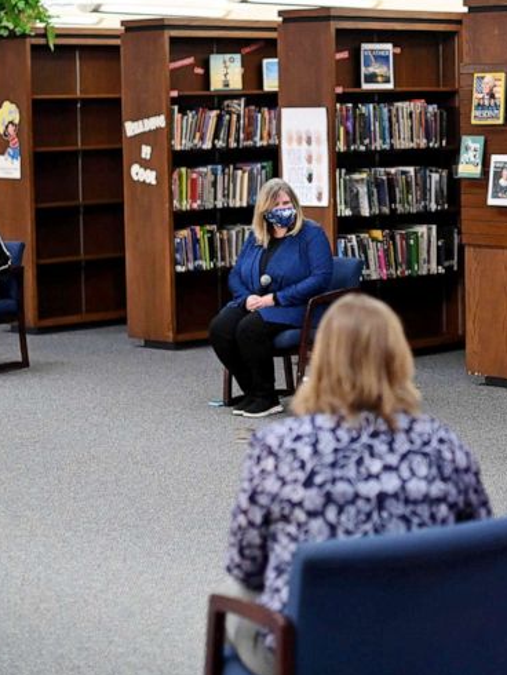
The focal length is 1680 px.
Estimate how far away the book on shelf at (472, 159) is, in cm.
958.6
